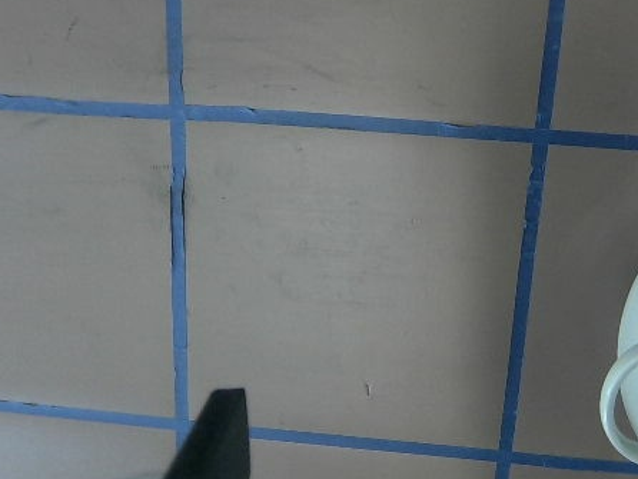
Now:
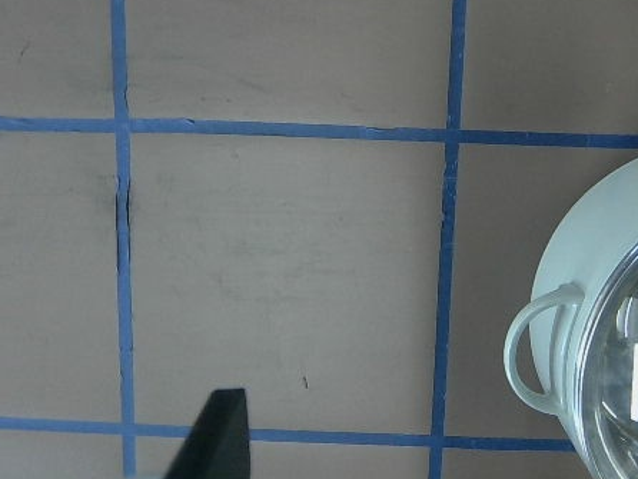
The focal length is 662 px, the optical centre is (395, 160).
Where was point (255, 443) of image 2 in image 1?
[312, 447]
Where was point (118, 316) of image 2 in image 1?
[172, 312]
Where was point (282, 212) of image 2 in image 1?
[348, 212]
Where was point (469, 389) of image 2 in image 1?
[543, 406]
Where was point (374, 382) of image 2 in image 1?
[440, 393]
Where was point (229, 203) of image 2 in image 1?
[291, 200]
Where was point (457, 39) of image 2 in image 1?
[553, 27]
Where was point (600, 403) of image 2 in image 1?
out of view
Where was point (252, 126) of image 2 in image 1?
[318, 118]
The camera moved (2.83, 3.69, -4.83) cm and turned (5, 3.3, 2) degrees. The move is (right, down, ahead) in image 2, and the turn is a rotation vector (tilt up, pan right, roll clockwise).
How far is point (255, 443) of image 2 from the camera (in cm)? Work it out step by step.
In image 1: (312, 447)
Lens distortion: small
With the camera's turn undone = (312, 447) rotated by (-5, -3.3, -2) degrees = (280, 525)
Shift in y = 525 - 443 = 82 px
Pixels from centre = 525 - 160 = 365 px
Depth = (focal length * move down - pixels from centre * move ahead) / shift = (662 * 3.69 - 365 * (-4.83)) / 82 = (2442.78 - (-1762.95)) / 82 = 4205.73 / 82 = 51.3 cm
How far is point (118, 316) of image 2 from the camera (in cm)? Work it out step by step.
In image 1: (172, 312)
Lens distortion: small
With the camera's turn undone = (172, 312) rotated by (-5, -3.3, -2) degrees = (129, 387)
Shift in y = 387 - 316 = 71 px
Pixels from centre = 387 - 160 = 227 px
Depth = (focal length * move down - pixels from centre * move ahead) / shift = (662 * 3.69 - 227 * (-4.83)) / 71 = (2442.78 - (-1096.41)) / 71 = 3539.19 / 71 = 49.8 cm
